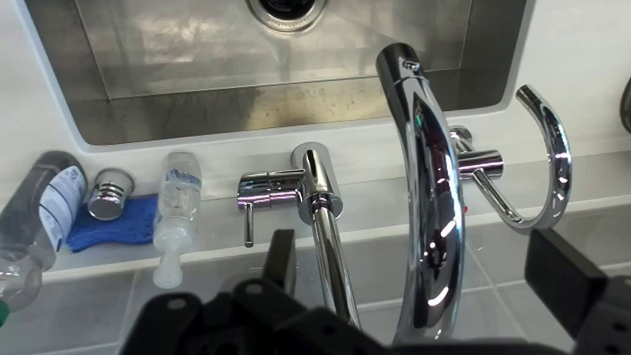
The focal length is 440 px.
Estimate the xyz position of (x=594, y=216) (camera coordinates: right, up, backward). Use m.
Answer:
(0.382, -0.054, -0.582)

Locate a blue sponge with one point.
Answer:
(118, 221)

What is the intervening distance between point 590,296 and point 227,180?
513mm

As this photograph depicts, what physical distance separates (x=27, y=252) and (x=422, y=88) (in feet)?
1.293

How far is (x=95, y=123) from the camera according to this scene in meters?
0.595

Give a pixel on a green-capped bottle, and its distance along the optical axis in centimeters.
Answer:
[32,209], 44.7 centimeters

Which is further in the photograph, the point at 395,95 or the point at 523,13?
the point at 523,13

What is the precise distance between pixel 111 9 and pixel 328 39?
0.309 m

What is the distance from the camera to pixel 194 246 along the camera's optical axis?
1.750 feet

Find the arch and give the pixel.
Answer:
[433,209]

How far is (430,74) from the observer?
736 millimetres

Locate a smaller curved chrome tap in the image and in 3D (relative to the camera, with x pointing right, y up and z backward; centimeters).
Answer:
[557, 162], at (21.3, 1.3, -37.6)

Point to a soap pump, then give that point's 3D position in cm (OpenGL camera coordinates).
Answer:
[177,209], at (-15.7, -3.7, -50.4)

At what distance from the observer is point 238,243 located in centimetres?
53.8

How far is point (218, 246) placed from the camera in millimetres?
536

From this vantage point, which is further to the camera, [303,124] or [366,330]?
[303,124]

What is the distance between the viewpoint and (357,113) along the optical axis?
2.030 feet

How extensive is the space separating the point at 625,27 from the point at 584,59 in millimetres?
58

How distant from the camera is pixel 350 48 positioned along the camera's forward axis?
69.9 centimetres

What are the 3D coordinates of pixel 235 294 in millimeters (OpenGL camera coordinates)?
(-21, -30, -114)

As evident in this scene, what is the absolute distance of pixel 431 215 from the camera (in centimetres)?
22.5

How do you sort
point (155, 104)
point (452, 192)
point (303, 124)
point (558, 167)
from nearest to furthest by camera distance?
point (452, 192) < point (558, 167) < point (303, 124) < point (155, 104)
